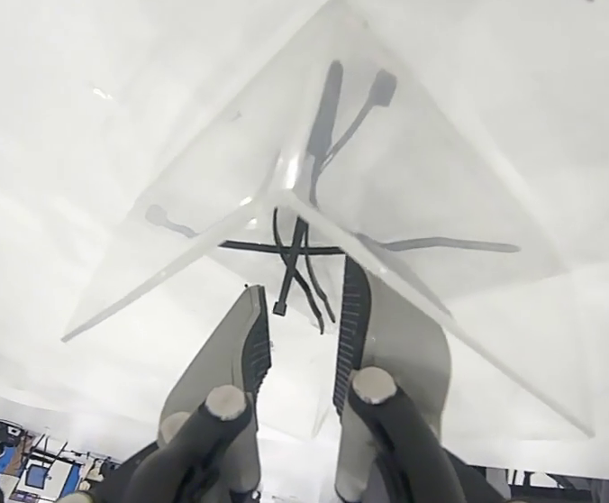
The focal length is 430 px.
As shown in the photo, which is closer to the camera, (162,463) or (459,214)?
(162,463)

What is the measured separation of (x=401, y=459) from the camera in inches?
2.82

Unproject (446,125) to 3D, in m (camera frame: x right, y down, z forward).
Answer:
(0.026, -0.022, 0.081)

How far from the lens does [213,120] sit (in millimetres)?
90

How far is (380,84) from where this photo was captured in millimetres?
77

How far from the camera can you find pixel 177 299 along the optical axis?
0.16m

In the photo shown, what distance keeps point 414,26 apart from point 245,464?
3.22 inches

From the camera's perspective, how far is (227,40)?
0.07 m

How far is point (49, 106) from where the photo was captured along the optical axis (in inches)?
3.72

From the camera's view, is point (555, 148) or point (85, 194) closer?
point (555, 148)

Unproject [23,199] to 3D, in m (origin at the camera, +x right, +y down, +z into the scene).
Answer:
(-0.084, -0.016, 0.127)

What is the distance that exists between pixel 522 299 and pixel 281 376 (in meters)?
0.12

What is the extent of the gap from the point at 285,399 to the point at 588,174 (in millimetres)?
194

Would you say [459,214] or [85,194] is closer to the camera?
[459,214]

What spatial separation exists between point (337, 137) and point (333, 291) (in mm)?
60

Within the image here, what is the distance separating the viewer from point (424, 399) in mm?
90

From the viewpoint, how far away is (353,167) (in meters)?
0.09

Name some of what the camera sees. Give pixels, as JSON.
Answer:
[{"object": "clear plastic stand", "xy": [416, 130]}]
